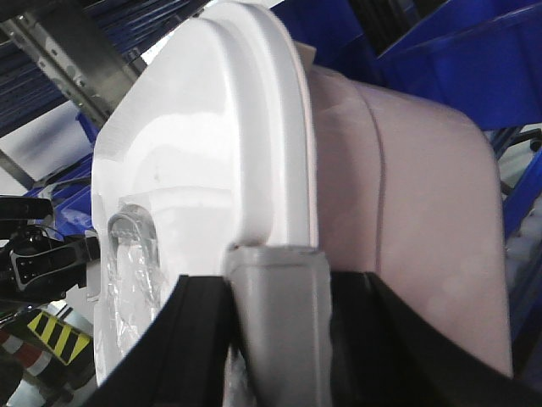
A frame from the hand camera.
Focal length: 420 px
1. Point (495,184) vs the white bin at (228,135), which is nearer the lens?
the white bin at (228,135)
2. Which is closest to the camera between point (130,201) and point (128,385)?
point (128,385)
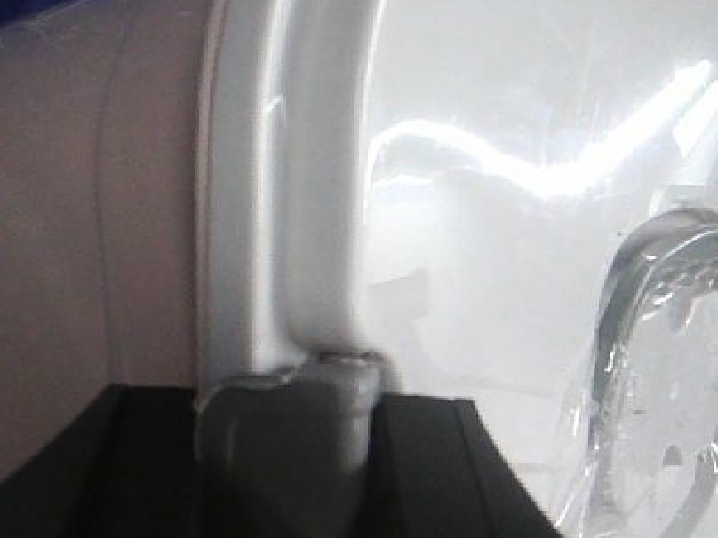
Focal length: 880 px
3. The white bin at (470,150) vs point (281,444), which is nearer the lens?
point (281,444)
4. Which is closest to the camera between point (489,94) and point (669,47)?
point (489,94)
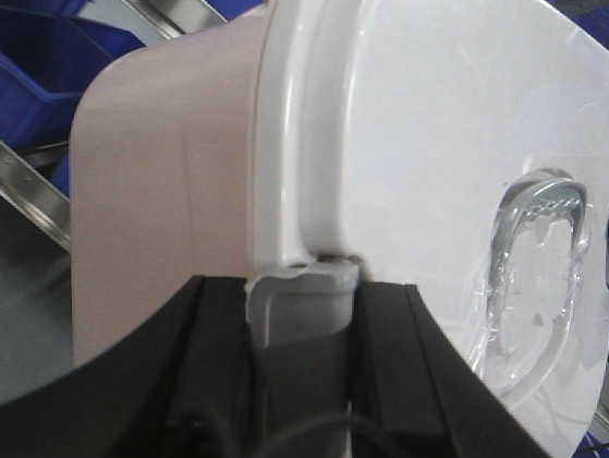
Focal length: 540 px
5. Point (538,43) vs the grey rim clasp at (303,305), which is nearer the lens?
the grey rim clasp at (303,305)
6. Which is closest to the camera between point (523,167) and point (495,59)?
point (495,59)
